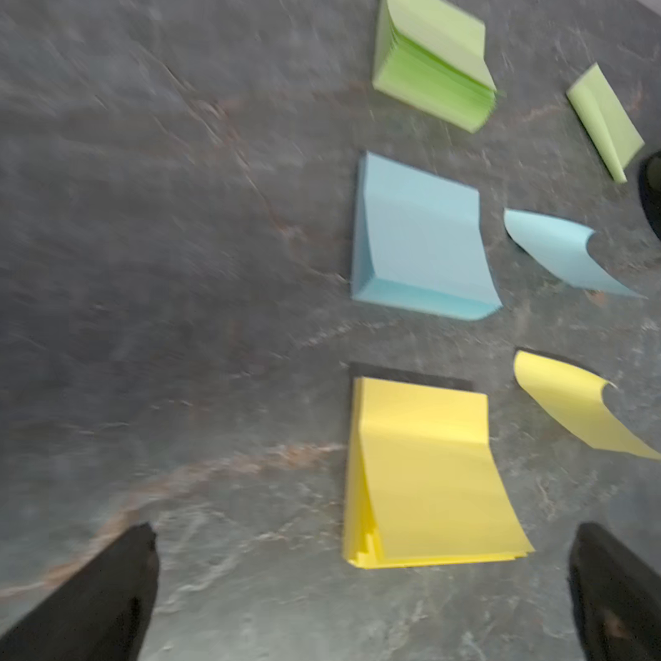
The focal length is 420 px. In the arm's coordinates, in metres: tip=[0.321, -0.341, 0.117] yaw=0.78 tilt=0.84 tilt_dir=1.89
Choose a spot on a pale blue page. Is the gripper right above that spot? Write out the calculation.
Pale blue page: pixel (551, 238)
Where the gripper would land: (250, 491)
Gap right in the image ≈ 0.192 m
Gap up in the image ≈ 0.142 m
Image right, in the arm's axes = (cos(yaw), sin(yaw)) = (cos(0.78), sin(0.78)) = (0.711, 0.703)
Image up, in the arm's axes = (-sin(yaw), cos(yaw)) = (-0.703, 0.711)
Move = gap right × image right + gap up × image up = 0.192 × (0.711, 0.703) + 0.142 × (-0.703, 0.711) = (0.037, 0.236) m
New position = tip + move = (0.321, -0.341) + (0.037, 0.236) = (0.358, -0.105) m
Length of the move = √(0.037² + 0.236²) = 0.239 m
Lined up (within 0.02 m)? 0.239 ≥ 0.02, so no
